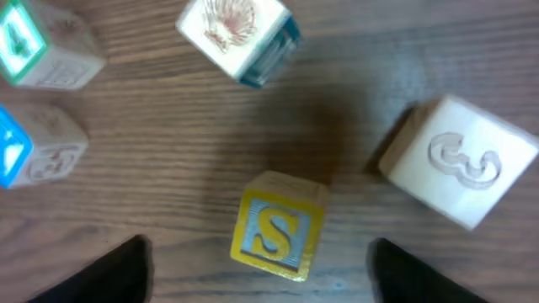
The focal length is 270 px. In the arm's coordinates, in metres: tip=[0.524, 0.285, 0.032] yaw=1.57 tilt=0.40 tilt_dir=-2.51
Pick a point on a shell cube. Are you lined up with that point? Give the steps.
Shell cube: at (237, 34)
Going straight down, the gripper lands at: (269, 244)
Error right in the picture ≈ -0.012 m
Error up in the picture ≈ 0.075 m
Picture right, in the arm's axes = (cos(yaw), sin(yaw)) = (cos(1.57), sin(1.57)) = (0.001, 1.000)
Picture up, in the arm's axes = (-sin(yaw), cos(yaw)) = (-1.000, 0.001)
Move = error right × picture right + error up × picture up = -0.012 × (0.001, 1.000) + 0.075 × (-1.000, 0.001) = (-0.075, -0.012) m
Goal = tip + move = (0.524, 0.285) + (-0.075, -0.012) = (0.449, 0.273) m
Length of the move = √((-0.075)² + (-0.012)²) = 0.076 m
Lined up (within 0.02 m)? 0.076 ≥ 0.02, so no
